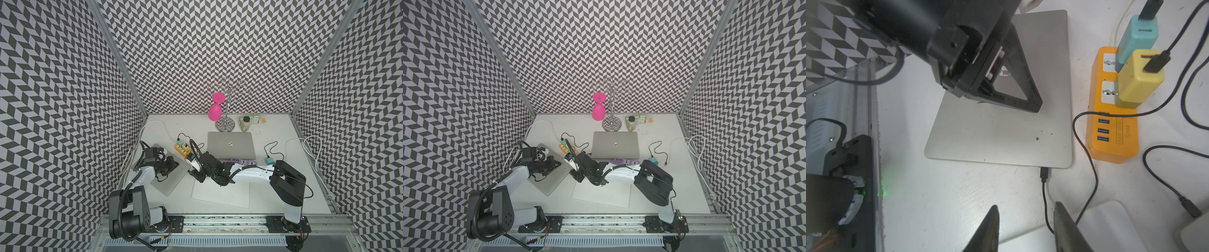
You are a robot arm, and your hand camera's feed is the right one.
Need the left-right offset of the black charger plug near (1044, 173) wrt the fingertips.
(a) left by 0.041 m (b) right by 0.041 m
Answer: b
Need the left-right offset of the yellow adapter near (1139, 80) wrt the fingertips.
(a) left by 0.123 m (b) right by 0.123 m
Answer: b
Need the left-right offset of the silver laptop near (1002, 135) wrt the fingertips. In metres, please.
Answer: left by 0.015 m
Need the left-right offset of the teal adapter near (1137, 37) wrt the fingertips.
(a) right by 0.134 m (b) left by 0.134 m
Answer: a
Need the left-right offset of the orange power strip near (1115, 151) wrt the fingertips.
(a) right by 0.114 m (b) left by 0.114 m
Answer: a
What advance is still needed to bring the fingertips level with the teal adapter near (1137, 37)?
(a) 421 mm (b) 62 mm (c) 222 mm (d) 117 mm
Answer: d
